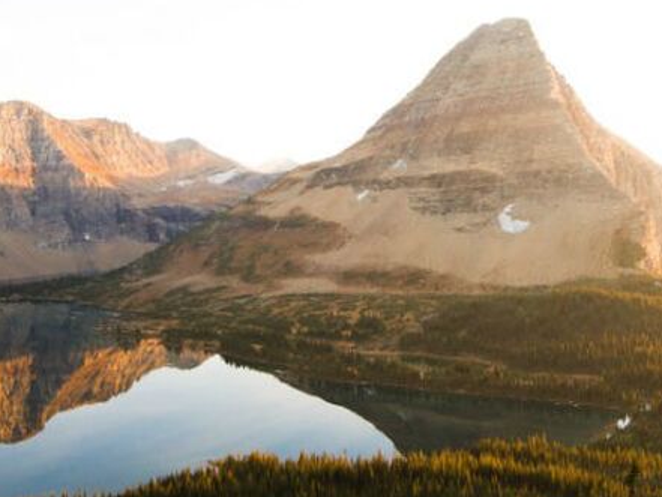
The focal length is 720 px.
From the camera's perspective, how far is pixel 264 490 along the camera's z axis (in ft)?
253

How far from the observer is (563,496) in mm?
73342

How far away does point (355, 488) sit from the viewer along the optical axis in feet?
259

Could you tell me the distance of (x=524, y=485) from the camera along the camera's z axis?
248 ft

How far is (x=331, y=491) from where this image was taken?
3041 inches

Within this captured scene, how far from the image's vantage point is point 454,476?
78.0 meters

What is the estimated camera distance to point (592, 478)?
7549 cm

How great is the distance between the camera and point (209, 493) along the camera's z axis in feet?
253

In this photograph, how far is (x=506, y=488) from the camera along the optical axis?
243ft
